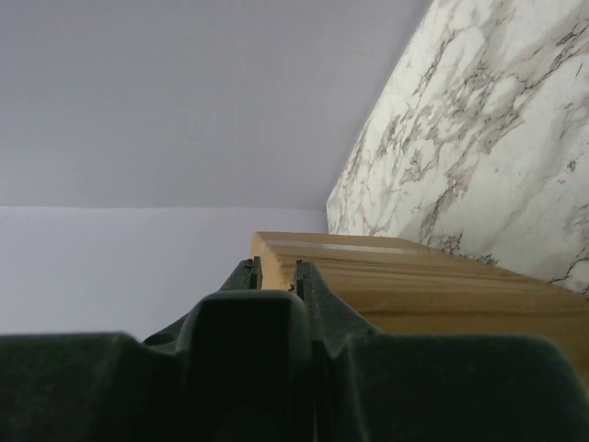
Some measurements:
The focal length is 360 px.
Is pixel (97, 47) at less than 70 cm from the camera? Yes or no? yes
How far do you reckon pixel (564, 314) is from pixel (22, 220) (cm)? 106.7
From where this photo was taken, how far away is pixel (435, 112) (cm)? 42.8
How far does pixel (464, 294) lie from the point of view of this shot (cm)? 21.9
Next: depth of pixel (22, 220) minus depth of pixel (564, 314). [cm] 64.7
